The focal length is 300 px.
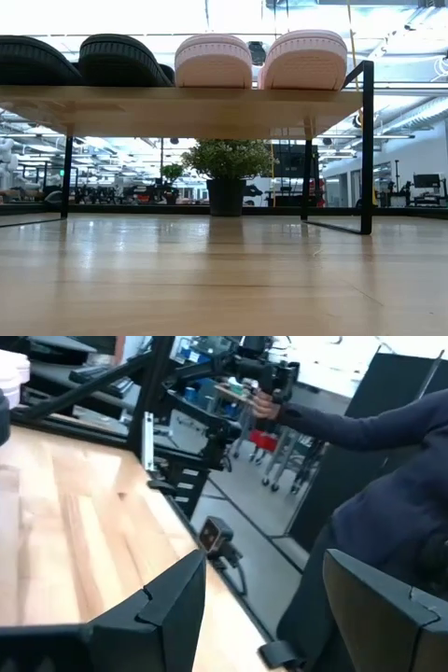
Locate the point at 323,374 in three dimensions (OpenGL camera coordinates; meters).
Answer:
(1.437, 1.864, -4.290)

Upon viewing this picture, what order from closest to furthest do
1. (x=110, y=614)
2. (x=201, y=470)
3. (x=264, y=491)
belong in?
(x=110, y=614)
(x=201, y=470)
(x=264, y=491)

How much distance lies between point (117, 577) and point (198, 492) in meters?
0.60

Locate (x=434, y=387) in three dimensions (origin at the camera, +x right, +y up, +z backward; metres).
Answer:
(1.296, 0.721, -1.788)

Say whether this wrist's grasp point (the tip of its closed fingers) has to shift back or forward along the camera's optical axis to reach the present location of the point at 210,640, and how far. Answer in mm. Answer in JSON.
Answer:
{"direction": "forward", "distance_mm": 204}

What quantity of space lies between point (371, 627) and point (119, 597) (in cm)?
29.6

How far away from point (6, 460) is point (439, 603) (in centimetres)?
59.2

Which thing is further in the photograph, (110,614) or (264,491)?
(264,491)

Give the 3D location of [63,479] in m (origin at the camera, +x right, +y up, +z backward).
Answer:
(-0.265, 0.041, -0.508)

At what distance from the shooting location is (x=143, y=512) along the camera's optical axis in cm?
50.9

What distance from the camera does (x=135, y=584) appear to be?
34.7cm

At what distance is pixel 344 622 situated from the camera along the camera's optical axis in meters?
0.09

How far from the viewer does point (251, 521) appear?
2.73m

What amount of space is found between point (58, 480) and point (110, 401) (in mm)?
540

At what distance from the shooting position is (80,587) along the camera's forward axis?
0.31 m

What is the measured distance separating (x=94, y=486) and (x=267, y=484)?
3553 millimetres

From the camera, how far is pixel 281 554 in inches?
92.34

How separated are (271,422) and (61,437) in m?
0.48

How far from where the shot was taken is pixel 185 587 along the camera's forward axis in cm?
7.5

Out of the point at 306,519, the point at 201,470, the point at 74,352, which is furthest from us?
the point at 306,519

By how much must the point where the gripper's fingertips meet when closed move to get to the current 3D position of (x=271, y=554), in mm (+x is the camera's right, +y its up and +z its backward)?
(349, -363, -2190)

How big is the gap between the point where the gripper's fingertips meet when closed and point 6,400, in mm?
164

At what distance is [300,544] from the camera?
8.550ft

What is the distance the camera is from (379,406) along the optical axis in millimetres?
2106

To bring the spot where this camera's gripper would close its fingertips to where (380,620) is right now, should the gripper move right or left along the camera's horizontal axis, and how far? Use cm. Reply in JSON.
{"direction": "right", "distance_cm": 2.2}

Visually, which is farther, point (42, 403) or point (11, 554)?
point (42, 403)

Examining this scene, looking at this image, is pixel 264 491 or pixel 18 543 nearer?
pixel 18 543
